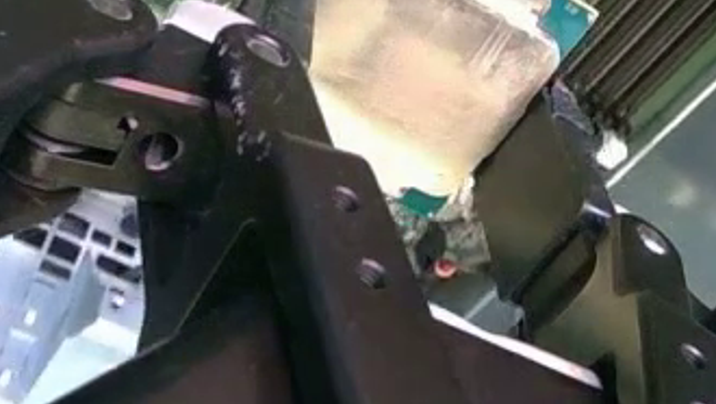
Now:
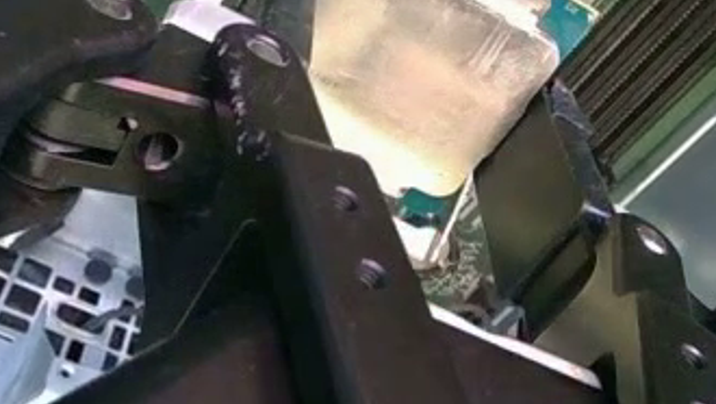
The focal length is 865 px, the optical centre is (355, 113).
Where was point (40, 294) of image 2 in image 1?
[79, 245]
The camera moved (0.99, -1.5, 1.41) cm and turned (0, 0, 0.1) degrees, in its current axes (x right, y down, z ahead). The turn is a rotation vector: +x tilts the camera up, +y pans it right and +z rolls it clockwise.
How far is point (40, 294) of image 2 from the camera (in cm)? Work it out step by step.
In image 1: (79, 245)
Lens distortion: small
Without the rotation = (79, 245) rotated by (0, 0, -0.1) degrees = (79, 245)
Parallax in y = 245 − 294 = -49 px
Pixels from centre = 245 − 113 = 132 px
Depth = (focal length × move down − pixels from centre × move ahead) / parallax = (865 × (-1.5) − 132 × 1.41) / (-49) = (-1297.5 − 186.12) / (-49) = -1483.62 / (-49) = 30.3 cm
